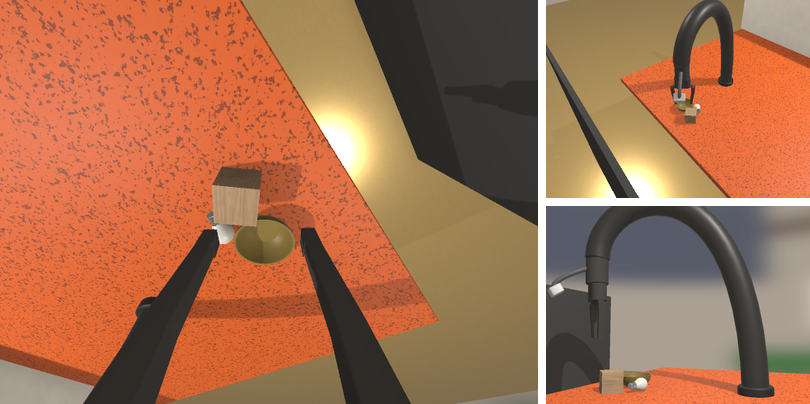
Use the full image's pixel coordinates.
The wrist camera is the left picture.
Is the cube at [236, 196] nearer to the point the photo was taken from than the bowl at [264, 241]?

yep

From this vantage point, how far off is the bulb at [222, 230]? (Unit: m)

Estimated at 0.293 m.

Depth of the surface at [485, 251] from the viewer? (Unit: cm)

Looks like 119.4 cm.

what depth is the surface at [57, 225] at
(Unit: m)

0.325 m.

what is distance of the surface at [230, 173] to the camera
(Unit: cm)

Depth: 25.4 cm.

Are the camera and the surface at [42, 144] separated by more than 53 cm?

nope

